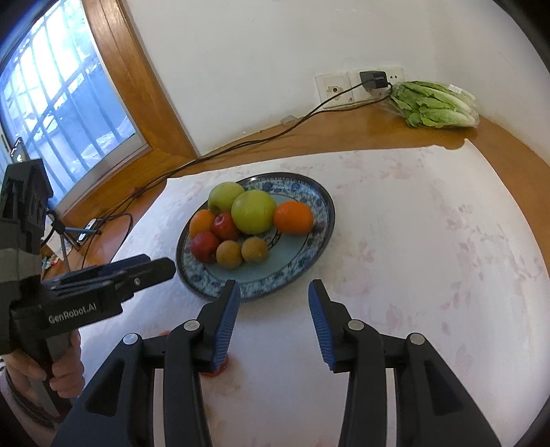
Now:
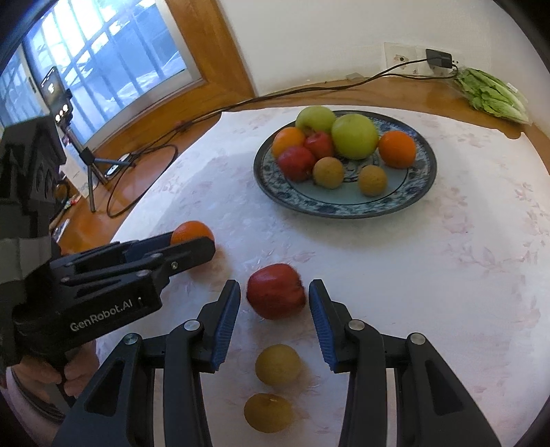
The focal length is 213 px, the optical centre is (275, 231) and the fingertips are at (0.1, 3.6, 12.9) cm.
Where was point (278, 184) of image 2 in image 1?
[195, 266]
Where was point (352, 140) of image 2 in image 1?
[248, 218]
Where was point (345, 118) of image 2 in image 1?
[241, 197]
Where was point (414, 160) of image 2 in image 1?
[313, 225]
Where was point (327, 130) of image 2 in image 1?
[229, 210]
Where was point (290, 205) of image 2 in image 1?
[197, 290]
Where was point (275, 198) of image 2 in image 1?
[187, 283]
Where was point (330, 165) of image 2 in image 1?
[228, 249]
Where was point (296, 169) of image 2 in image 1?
[203, 254]
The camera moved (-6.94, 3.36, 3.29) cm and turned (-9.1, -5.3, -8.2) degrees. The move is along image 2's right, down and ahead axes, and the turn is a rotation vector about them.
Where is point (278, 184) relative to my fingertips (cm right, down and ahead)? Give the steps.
Same point in image 1: (195, 266)
Lens distortion: too large to triangulate
Depth by eye ≈ 18.7 cm
Right of the camera = (x - centre x) × depth / focal length = (278 - 275) × 18.7 / 213 = 0.3 cm
Down from the camera = (y - centre y) × depth / focal length = (184 - 231) × 18.7 / 213 = -4.1 cm
From the fingertips = (right, down, depth) - fingertips = (0.3, -4.1, 18.7) - (0.1, 3.6, 12.9) = (0.2, -7.7, 5.8) cm
Would closing now pinch that exact spot? no
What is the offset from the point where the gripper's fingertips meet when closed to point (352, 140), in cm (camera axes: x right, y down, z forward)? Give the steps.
Same point in image 1: (248, 218)
Lens distortion: too large to triangulate
Depth by eye ≈ 15.8 cm
Right of the camera ≈ 6.4 cm
Down from the camera ≈ -7.6 cm
From the fingertips = (right, down, depth) - fingertips = (6.4, -7.6, 15.8) - (0.1, 3.6, 12.9) = (6.3, -11.2, 2.9) cm
Would closing now pinch that exact spot? no
